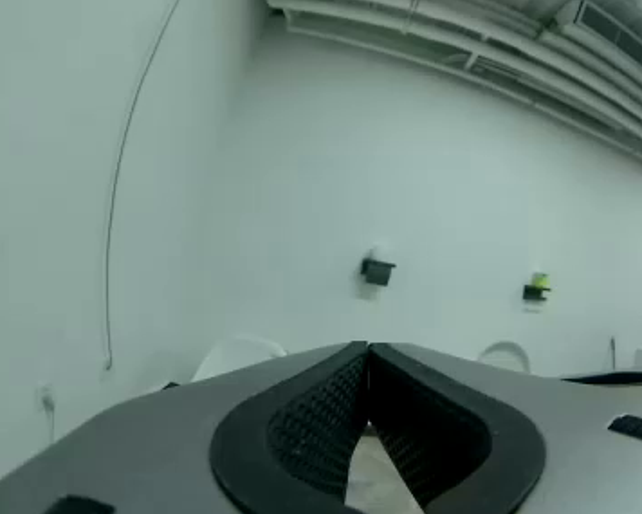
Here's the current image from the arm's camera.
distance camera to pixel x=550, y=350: 1.596 m.
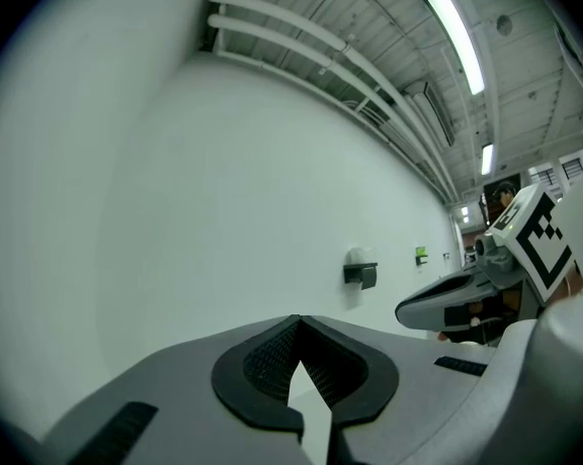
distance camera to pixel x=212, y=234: 0.516 m.
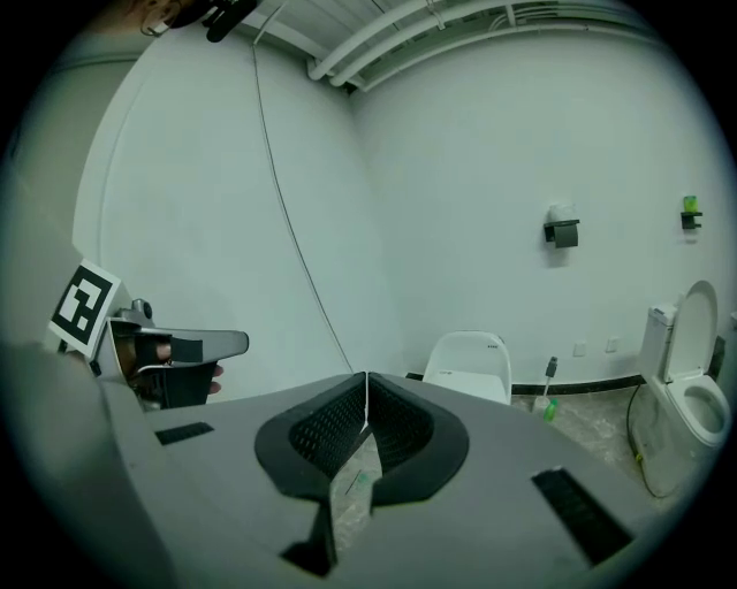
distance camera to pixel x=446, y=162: 0.904 m.
